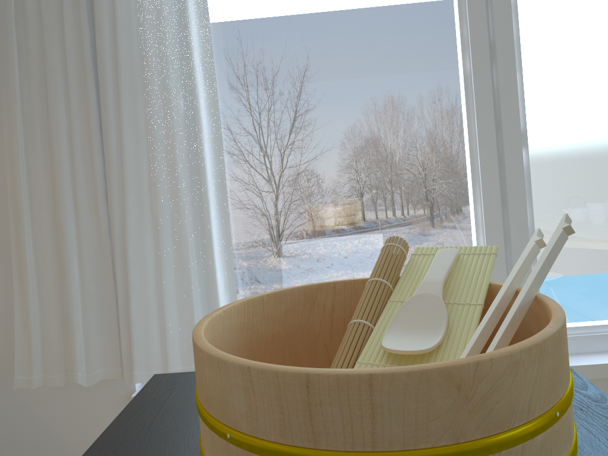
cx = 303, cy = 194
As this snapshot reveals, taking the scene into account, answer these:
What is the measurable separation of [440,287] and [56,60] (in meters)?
1.63

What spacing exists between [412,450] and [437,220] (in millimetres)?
1593

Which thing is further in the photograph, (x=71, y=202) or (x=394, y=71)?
(x=394, y=71)

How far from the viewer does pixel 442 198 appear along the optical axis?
191 centimetres

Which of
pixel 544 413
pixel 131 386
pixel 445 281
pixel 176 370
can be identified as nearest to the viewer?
pixel 544 413

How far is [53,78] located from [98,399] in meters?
1.14

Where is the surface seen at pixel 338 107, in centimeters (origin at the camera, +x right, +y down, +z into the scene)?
(12, -32, 192)

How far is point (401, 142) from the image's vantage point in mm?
1911

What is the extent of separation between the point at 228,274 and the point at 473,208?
90 centimetres

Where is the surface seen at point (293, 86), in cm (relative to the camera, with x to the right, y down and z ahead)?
(-4, -40, 192)

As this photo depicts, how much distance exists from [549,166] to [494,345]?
1.58 m

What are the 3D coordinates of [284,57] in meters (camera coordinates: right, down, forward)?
(-0.07, -0.50, 1.92)

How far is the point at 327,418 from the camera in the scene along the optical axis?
15.1 inches

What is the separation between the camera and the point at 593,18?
6.15 ft

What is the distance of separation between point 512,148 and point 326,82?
2.30 ft

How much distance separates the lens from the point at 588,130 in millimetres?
1885

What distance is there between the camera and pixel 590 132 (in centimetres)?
188

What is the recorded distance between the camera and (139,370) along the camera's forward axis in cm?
172

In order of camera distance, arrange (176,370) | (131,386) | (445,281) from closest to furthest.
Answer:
1. (445,281)
2. (176,370)
3. (131,386)

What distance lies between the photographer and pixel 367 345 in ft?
1.94

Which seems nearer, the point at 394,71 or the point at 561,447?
the point at 561,447

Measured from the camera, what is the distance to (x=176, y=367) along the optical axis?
1.74m

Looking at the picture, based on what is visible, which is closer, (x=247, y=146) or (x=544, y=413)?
(x=544, y=413)
